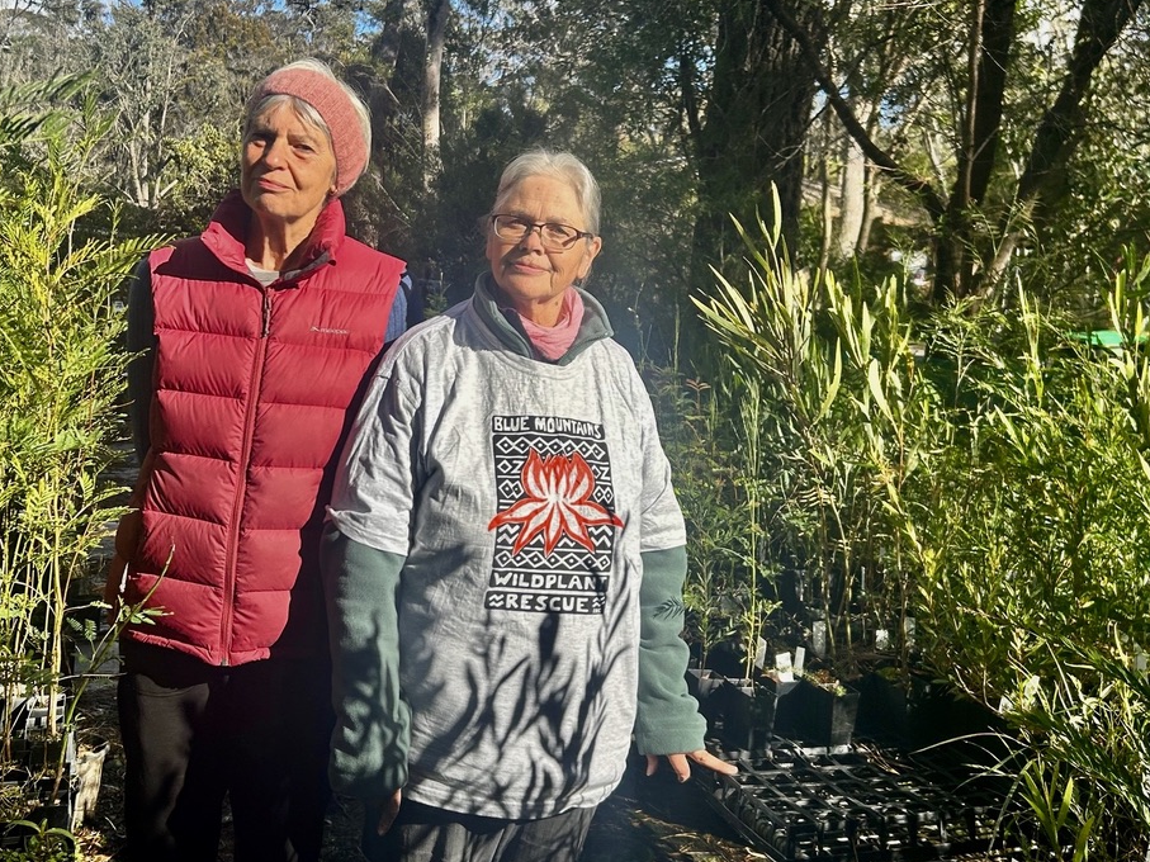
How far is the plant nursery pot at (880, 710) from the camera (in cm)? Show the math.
Opposite edges: (884, 674), (884, 746)
True span ~ 19.7 cm
Span in the image = 746 - 674 = 72 px
Focal length ~ 1120 px
Distance from the camera = focal length * true span / span in the image = 1120 * 19.7 / 72 = 306.4 cm
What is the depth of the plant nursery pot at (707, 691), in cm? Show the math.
Opposite edges: (708, 669), (708, 719)
True span ~ 14.4 cm
Span in the image = 719 - 669 = 50 px
Distance from the camera = focal length * true span / span in the image = 1120 * 14.4 / 50 = 322.6 cm
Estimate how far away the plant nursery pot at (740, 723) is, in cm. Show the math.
Opposite edges: (739, 679), (739, 756)
True span ~ 20.8 cm
Span in the image = 756 - 679 = 77 px
Distance from the camera = focal length * true span / span in the image = 1120 * 20.8 / 77 = 302.5 cm
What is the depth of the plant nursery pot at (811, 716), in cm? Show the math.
Opposite edges: (775, 712), (857, 712)
True span ~ 22.3 cm
Span in the image = 857 - 775 = 82 px
Distance from the camera = focal length * true span / span in the image = 1120 * 22.3 / 82 = 304.6 cm
